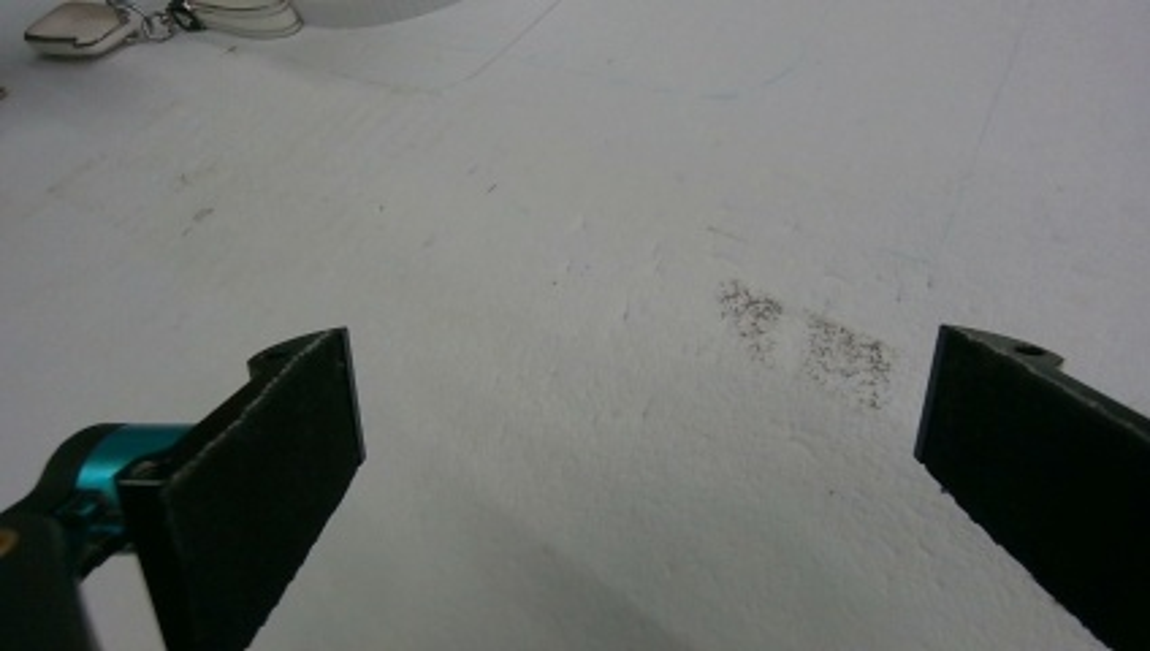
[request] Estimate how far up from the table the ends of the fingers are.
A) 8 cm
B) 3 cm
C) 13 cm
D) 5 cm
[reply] D)
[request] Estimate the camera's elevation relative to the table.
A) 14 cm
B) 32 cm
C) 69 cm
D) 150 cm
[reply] A)
